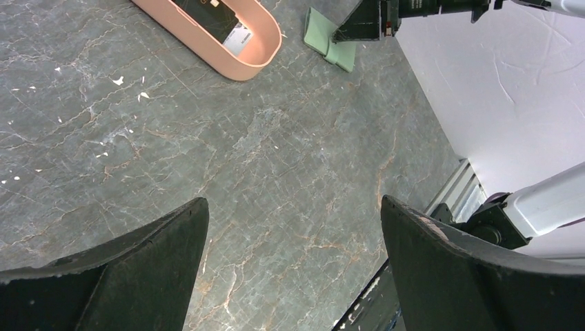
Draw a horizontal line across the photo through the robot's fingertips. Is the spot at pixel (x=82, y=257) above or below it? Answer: Below.
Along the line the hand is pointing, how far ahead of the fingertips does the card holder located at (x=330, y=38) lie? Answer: 40.0 centimeters.
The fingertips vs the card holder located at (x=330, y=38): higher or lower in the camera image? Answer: Lower.
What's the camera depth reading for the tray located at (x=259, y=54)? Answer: 39.6 centimeters.
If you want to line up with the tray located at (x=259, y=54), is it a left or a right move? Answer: Left.
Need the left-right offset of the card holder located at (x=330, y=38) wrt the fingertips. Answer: 6.1 centimeters to the right.
